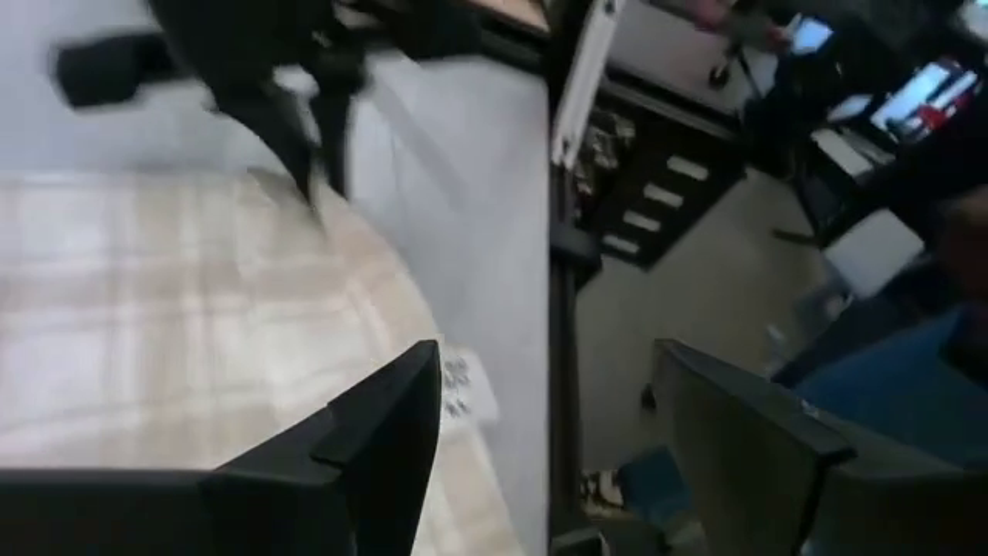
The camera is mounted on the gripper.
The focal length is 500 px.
Along the approach direction, how far is the plaid cloth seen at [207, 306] past the fingertips? Give it in mm.
I'd say 126 mm.

Which side would I find the plaid cloth on relative to my fingers, left or right?
Pretty sure it's left.

